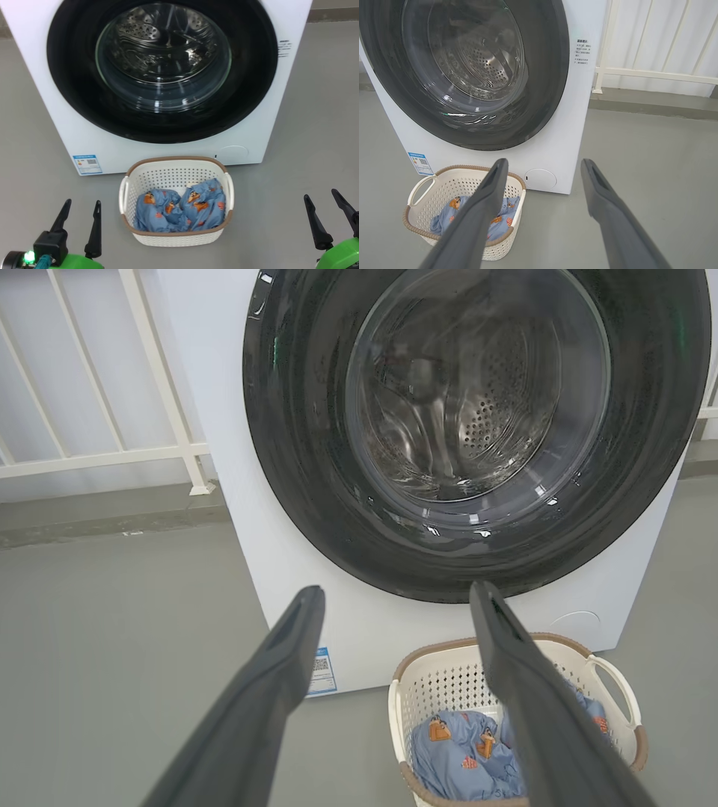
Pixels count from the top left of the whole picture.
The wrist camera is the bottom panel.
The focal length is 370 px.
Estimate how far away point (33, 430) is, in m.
1.08
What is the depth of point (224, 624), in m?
0.79
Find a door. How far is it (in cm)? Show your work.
Pixel: (289, 457)
Edges: (252, 435), (690, 435)
Apparent size = 690 - 252 = 438 px
Real size ~ 47.2 cm
Depth = focal length * real size / apparent size = 370 * 47.2 / 438 = 39.9 cm
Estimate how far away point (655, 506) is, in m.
0.51
